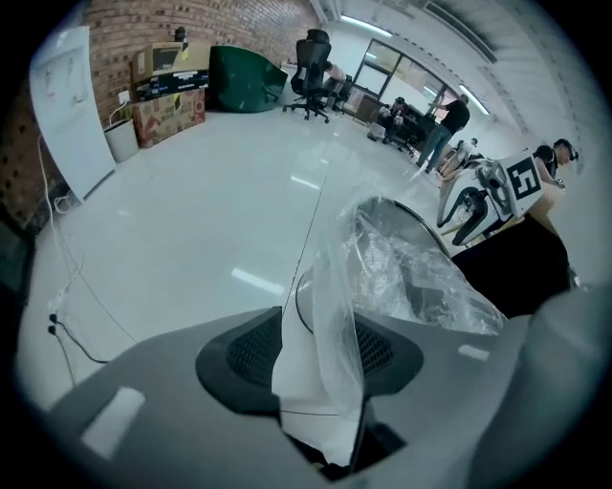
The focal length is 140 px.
In this image, is the surface at x=185, y=197 over 30 cm away from the camera?
yes
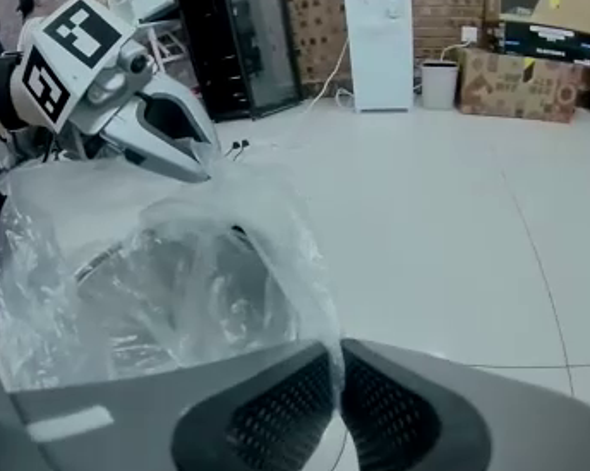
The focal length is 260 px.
In this image, is the surface at x=479, y=358 over 55 cm away from the camera?
no
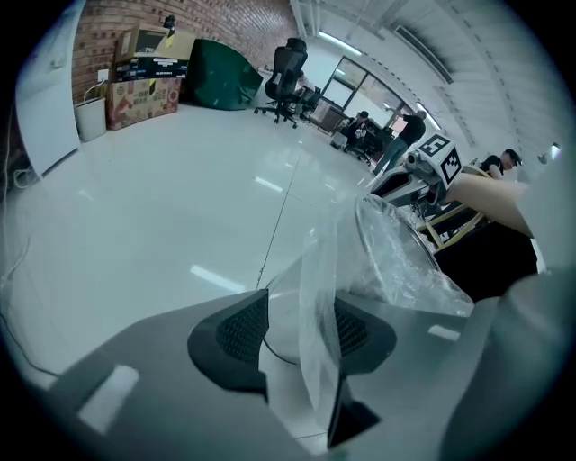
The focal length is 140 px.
In this image, is the surface at x=209, y=240 over 60 cm away from the camera?
no
